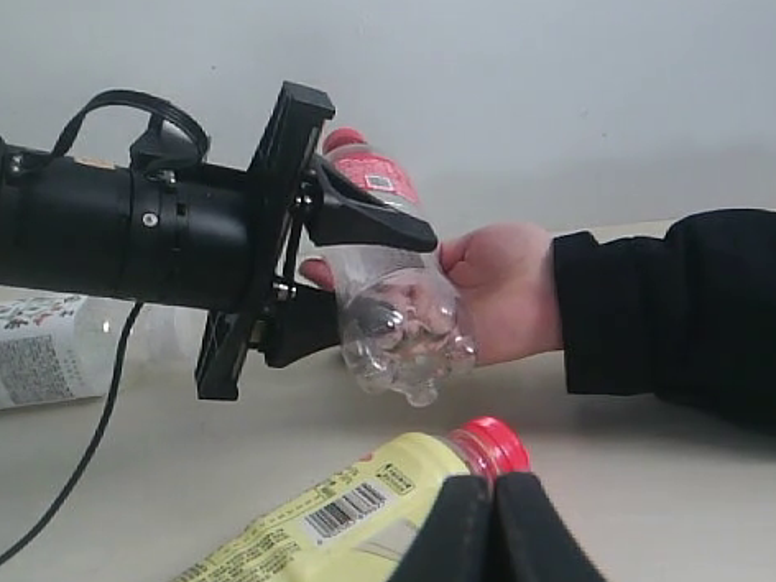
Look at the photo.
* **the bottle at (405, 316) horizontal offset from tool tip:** left: 0.033 m
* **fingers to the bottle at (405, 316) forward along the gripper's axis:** 0.240 m
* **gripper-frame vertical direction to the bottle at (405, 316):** down
